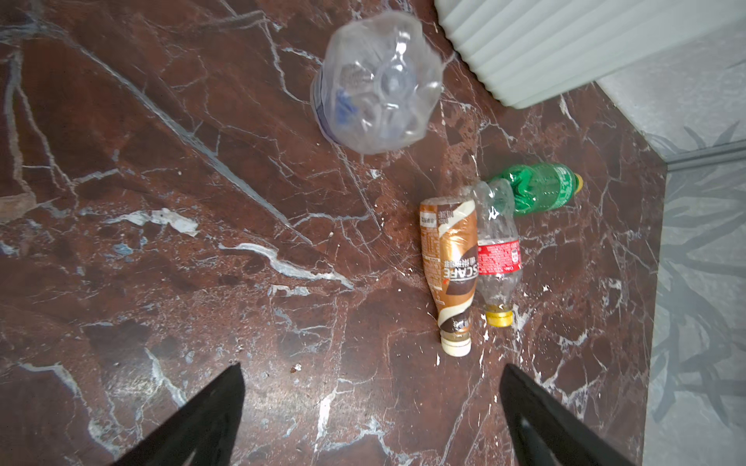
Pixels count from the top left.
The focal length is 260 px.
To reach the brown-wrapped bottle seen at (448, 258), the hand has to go right.
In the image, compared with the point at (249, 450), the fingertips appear higher.
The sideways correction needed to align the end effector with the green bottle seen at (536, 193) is 8.0 in right.
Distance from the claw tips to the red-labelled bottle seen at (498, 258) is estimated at 9.4 in.
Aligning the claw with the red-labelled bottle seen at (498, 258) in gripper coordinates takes 5.6 in right and 2.6 in down.
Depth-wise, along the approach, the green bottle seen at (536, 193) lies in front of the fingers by 9.4 in.
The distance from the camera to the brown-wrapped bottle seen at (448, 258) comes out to 10.3 in.
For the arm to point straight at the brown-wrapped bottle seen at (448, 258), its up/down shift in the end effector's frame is 2.0 in down.
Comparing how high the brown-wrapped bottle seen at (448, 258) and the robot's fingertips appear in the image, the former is higher.
